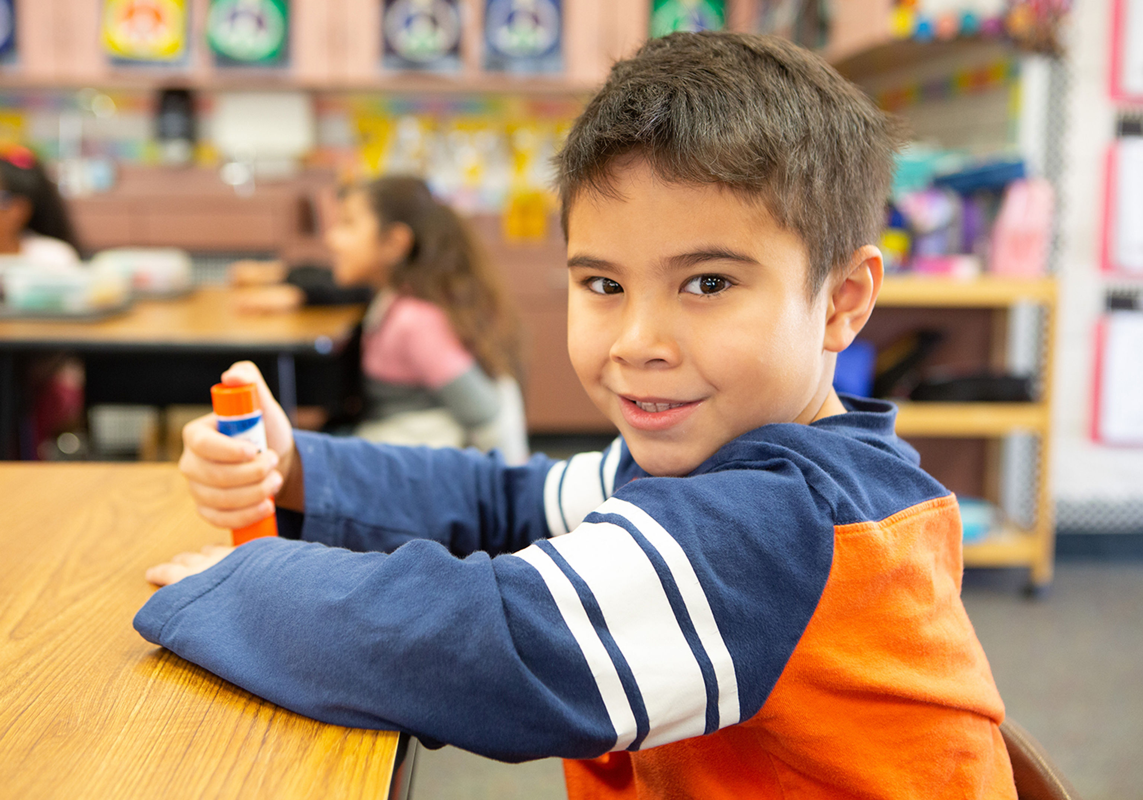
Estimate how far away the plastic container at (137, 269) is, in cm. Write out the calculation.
Edges: (92, 264), (191, 264)
Physical size ≈ 28.2 cm
Apparent size = 191 − 92 = 99 px
Focal length ≈ 910 px
Distance = focal length × physical size / apparent size = 910 × 28.2 / 99 = 259.2 cm
